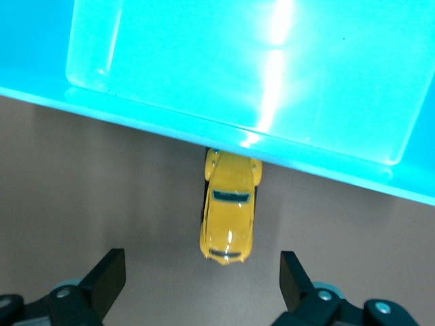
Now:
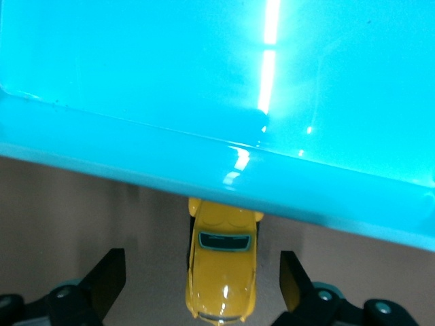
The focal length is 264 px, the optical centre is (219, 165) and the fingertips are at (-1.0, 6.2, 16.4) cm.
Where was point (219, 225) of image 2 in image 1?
[227, 185]
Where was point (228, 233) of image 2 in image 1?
[233, 191]
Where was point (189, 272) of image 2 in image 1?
[204, 221]
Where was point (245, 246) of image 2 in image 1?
[245, 200]
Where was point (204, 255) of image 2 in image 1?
[215, 205]
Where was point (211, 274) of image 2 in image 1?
[220, 220]
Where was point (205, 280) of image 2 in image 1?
[216, 225]
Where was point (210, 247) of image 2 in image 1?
[220, 200]
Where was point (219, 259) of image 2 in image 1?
[226, 209]
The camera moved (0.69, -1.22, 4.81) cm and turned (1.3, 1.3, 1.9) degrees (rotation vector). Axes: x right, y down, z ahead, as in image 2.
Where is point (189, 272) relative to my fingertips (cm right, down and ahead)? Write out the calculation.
In image 1: (204, 221)
Lens distortion: small
Corrected for the turn = (204, 221) rotated by (-1.3, -1.3, -1.9) degrees = (200, 228)
Shift in y = 228 - 272 = -44 px
Pixels from centre = 228 - 165 = 63 px
Depth = (focal length · move down - pixels from centre · move ahead) / shift = (264 · (-1.22) - 63 · 4.81) / (-44) = (-322.08 - 303.03) / (-44) = -625.11 / (-44) = 14.2 cm
Right of the camera = (x - centre x) · depth / focal length = (189 - 219) · 14.2 / 264 = -1.6 cm
Down from the camera = (y - centre y) · depth / focal length = (272 - 165) · 14.2 / 264 = 5.8 cm
Offset = (right, down, depth) - fingertips = (-1.6, 5.8, 14.2) - (-1.0, 6.2, 16.4) = (-0.6, -0.4, -2.2) cm
Between the fingers? yes
